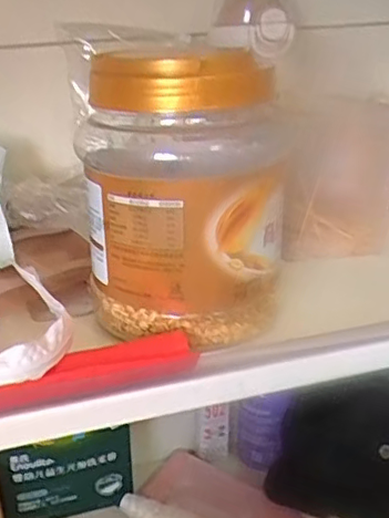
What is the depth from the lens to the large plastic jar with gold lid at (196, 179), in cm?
38.7
